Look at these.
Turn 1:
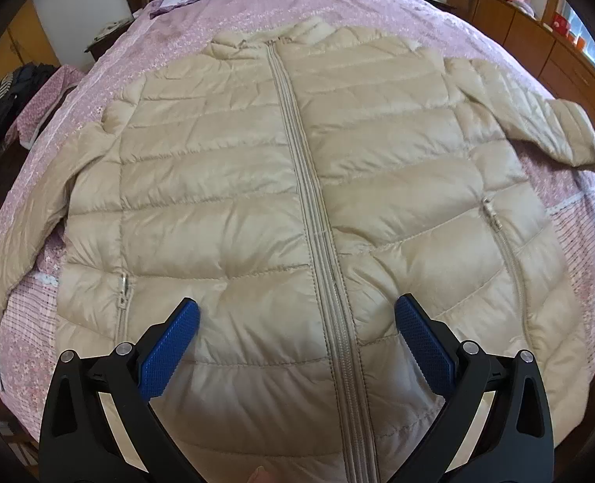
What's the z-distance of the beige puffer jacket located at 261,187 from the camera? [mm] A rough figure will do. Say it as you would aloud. one hundred fifty-five millimetres
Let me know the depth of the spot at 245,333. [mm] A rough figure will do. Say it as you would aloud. one hundred nineteen millimetres
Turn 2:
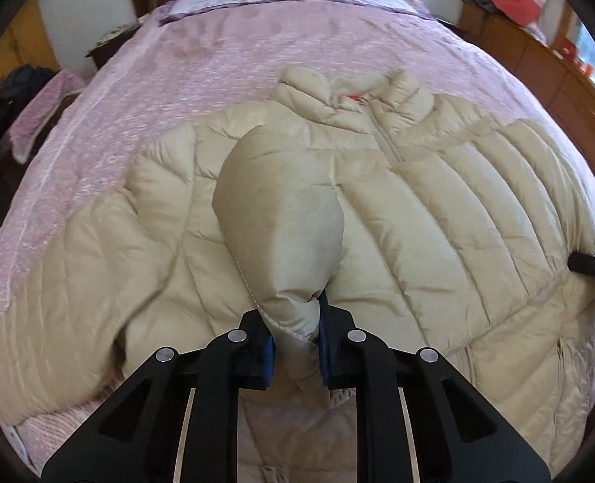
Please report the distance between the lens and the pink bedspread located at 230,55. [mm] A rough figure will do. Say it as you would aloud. three hundred forty-nine millimetres
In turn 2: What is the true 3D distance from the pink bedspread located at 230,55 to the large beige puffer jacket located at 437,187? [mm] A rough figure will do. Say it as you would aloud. four hundred thirty-five millimetres
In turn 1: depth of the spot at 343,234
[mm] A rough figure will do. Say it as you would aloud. one hundred thirty-seven millimetres
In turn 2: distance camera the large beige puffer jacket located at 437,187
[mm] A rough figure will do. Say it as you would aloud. one hundred seventy-six millimetres
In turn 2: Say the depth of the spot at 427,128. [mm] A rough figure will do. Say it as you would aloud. two hundred thirteen millimetres
